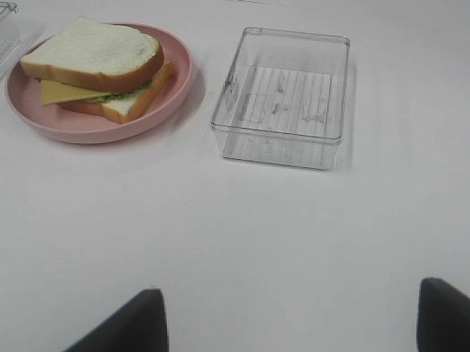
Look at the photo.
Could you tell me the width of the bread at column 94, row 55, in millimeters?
about 131 millimeters
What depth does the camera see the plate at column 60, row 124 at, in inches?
about 19.4 inches
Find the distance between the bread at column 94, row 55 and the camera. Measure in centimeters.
about 49.1 centimeters
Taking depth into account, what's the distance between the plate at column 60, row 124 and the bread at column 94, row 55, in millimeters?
about 84 millimeters
